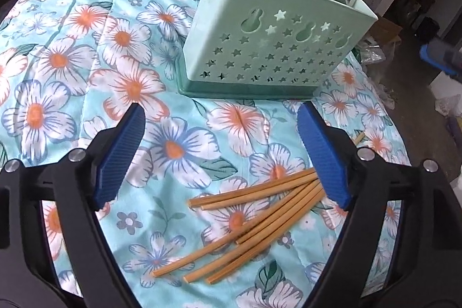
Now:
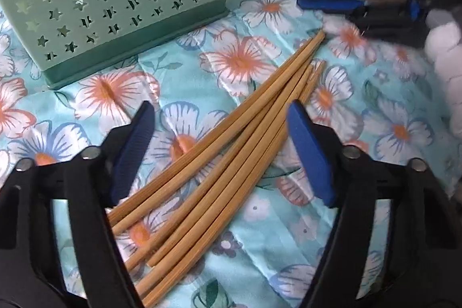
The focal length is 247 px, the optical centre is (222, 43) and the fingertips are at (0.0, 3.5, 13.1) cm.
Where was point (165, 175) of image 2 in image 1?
[263, 186]
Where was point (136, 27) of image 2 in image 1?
[265, 83]
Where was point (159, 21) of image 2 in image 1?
[277, 85]
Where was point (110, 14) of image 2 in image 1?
[262, 69]
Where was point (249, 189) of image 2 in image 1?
[306, 211]
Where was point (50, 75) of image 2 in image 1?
[190, 84]
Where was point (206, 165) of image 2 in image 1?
[288, 190]
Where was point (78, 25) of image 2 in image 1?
[241, 66]
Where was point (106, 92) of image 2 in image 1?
[238, 119]
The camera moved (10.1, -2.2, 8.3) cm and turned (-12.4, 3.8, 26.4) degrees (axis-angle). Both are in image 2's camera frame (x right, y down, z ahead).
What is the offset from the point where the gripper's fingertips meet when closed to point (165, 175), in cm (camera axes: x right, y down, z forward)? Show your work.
In image 1: (263, 186)
Lens distortion: too large to triangulate
Estimated depth ≈ 12.9 cm
Right of the camera ≈ -3.4 cm
Down from the camera ≈ 7.9 cm
Offset = (right, down, depth) − fingertips = (-3.4, 7.9, 12.9) − (0.0, 3.5, 13.1) = (-3.4, 4.4, -0.2) cm
Would the fingertips close on that exact spot? no
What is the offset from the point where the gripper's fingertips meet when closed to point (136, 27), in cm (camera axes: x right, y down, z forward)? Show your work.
In image 1: (265, 83)
Lens distortion: small
With the camera's turn undone = (265, 83) rotated by (12.4, -3.8, -26.4) degrees = (250, 12)
Disparity in x = 250 − 136 = 114 px
Pixels from centre = 250 − 222 = 28 px
Depth = (focal length × move right − pixels from centre × move ahead) ÷ disparity = (247 × 10.1 − 28 × 8.3) ÷ 114 = (2494.7 − 232.4) ÷ 114 = 2262.3 ÷ 114 = 19.8 cm
Right of the camera ≈ -7.2 cm
Down from the camera ≈ -1.3 cm
Offset = (right, down, depth) − fingertips = (-7.2, -1.3, 19.8) − (0.0, 3.5, 13.1) = (-7.2, -4.8, 6.7) cm
Would the fingertips close on that exact spot? no
